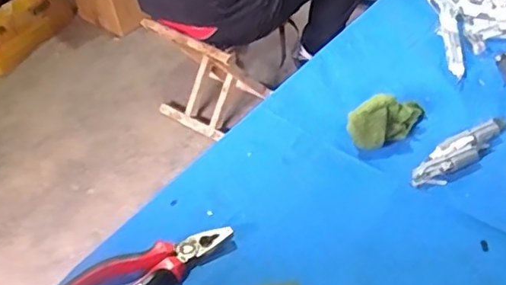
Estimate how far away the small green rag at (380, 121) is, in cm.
64.5
